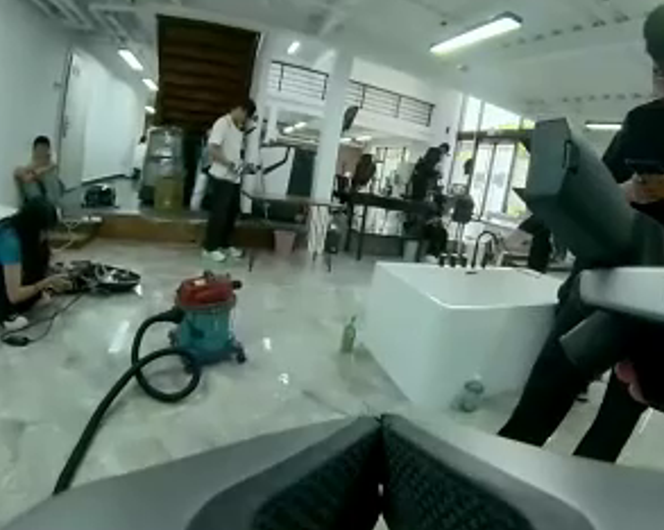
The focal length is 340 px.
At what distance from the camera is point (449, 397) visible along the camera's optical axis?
1.705 meters

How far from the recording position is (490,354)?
170.9 centimetres

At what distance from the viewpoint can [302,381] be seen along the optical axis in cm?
181.8

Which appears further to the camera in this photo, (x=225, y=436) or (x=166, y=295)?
(x=166, y=295)

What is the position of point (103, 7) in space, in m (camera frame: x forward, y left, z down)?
(2.965, 2.636, -2.789)

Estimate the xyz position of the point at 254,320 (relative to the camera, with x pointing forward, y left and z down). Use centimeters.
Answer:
(244.9, 55.4, 39.7)

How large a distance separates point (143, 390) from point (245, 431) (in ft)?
1.830

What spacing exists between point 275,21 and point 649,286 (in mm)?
4681

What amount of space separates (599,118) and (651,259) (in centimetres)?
606.9

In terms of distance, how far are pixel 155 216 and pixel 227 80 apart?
2.324m

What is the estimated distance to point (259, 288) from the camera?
3.059m

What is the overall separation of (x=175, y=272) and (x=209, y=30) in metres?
3.238

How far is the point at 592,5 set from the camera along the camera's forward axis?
1.995 meters

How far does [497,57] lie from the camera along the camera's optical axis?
3.525 meters

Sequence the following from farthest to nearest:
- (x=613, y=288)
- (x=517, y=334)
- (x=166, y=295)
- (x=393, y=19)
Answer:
(x=393, y=19), (x=166, y=295), (x=517, y=334), (x=613, y=288)

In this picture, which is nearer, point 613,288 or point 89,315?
point 613,288

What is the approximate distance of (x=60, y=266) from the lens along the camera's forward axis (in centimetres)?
246.6

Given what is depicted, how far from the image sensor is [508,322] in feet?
5.536

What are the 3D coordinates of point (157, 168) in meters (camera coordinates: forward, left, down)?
(4.613, 2.501, -1.342)

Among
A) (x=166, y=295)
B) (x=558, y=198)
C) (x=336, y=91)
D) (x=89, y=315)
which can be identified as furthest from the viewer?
(x=336, y=91)

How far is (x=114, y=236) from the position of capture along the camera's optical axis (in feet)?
12.553

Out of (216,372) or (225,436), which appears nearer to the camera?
(225,436)

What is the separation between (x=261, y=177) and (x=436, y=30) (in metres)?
2.918
